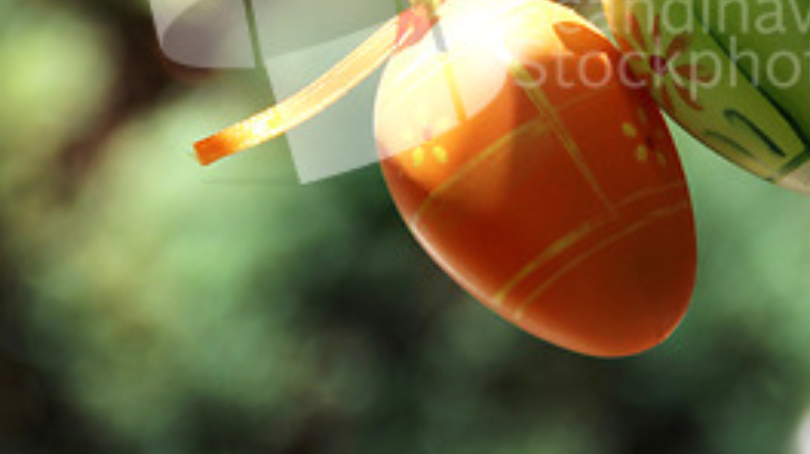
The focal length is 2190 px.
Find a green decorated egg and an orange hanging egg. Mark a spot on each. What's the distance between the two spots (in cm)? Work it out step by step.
Green decorated egg: pixel (771, 19), depth ≈ 31.8 cm
Orange hanging egg: pixel (538, 173), depth ≈ 31.6 cm
Gap in the image plane ≈ 4.1 cm
Depth gap = 31.8 − 31.6 = 0.2 cm
Total distance = √(gap in the image plane² + depth gap²) = √(4.1² + 0.2²) = 4.1 cm
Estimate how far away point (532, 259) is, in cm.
32.0
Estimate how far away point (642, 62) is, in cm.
32.8
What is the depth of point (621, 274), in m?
0.322
